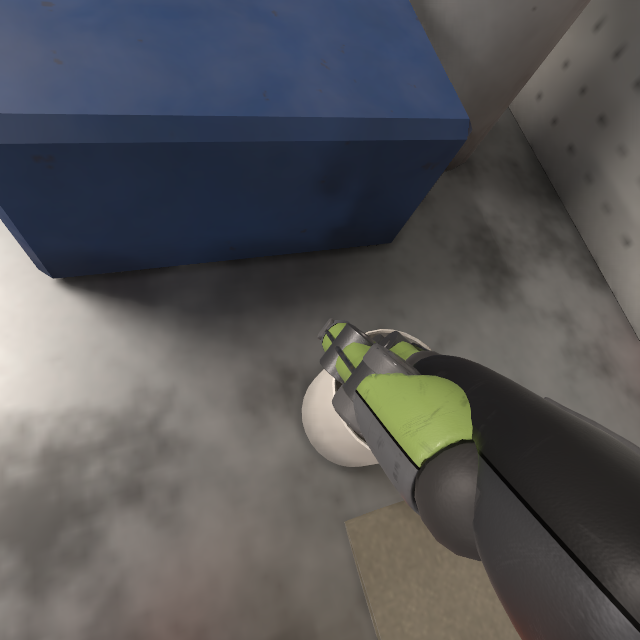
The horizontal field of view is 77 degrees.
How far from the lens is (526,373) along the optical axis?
0.339m

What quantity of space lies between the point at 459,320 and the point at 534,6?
0.224 meters

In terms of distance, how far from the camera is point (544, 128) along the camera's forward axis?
1.453 ft

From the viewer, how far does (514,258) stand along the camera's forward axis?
388 millimetres

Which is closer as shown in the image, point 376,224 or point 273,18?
point 273,18

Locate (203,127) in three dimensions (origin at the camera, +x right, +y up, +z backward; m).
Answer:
(-0.056, 0.092, -0.191)

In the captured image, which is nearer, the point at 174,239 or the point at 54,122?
the point at 54,122

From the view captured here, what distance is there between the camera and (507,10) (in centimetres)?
27.1

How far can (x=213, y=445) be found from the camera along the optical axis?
0.256 m

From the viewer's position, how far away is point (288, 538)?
0.246m

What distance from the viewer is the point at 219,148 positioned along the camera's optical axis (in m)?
0.200

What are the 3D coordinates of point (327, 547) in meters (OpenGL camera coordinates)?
(0.005, -0.142, -0.250)

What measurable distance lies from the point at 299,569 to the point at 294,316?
0.166 meters

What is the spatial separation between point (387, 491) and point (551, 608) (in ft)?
0.755

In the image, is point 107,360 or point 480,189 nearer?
point 107,360

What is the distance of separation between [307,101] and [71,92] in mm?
109

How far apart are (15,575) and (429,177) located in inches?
13.08

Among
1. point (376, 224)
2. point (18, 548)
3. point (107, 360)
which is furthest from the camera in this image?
point (376, 224)

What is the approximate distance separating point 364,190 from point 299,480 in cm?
19.5

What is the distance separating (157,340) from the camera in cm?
27.2

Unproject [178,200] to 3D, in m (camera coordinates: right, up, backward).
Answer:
(-0.080, 0.068, -0.226)

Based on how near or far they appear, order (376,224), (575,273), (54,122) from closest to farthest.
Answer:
(54,122)
(376,224)
(575,273)

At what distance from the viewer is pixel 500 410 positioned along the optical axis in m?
0.085
